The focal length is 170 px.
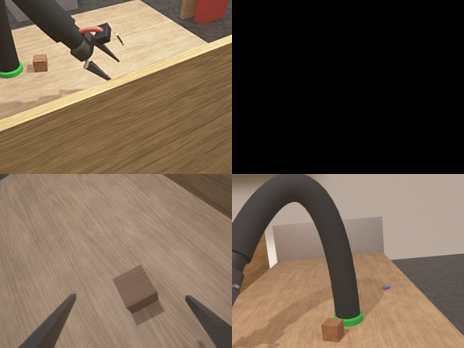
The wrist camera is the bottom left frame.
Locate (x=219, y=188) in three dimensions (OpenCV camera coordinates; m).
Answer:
(0.194, -0.135, 0.319)

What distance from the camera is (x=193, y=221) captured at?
0.826ft

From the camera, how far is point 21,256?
0.310m

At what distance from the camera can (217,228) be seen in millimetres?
237

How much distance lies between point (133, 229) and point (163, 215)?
0.167ft

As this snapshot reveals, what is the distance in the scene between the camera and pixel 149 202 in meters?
0.289

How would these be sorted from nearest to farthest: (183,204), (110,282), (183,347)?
(183,347), (110,282), (183,204)

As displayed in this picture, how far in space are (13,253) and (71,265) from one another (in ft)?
0.428

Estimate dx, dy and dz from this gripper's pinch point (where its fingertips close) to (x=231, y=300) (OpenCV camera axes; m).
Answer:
(0.120, 0.016, 0.058)

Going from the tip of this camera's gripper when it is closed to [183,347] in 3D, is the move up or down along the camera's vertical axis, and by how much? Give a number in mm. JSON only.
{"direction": "down", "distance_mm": 66}

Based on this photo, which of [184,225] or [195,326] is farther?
[184,225]

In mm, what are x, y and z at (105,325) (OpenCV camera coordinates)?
(-14, 83, 219)

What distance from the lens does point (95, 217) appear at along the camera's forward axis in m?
0.305

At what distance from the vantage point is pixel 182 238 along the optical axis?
0.803 feet

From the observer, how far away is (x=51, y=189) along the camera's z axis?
374 mm

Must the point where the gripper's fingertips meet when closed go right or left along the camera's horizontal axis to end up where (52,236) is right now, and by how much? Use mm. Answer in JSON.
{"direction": "left", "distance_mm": 128}

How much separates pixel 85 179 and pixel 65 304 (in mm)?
317

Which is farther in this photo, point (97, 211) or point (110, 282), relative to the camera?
point (97, 211)

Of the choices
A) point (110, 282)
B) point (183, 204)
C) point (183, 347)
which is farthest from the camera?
point (183, 204)

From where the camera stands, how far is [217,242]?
9.02 inches

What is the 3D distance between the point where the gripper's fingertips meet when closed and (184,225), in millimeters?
167

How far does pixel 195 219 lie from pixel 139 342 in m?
0.187

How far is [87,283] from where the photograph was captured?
252 mm

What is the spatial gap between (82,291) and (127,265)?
0.244 feet

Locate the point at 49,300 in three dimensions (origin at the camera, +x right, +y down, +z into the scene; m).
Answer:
(-0.100, 0.059, 0.256)

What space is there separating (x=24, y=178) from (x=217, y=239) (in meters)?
0.443

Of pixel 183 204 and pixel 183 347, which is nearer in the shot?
pixel 183 347
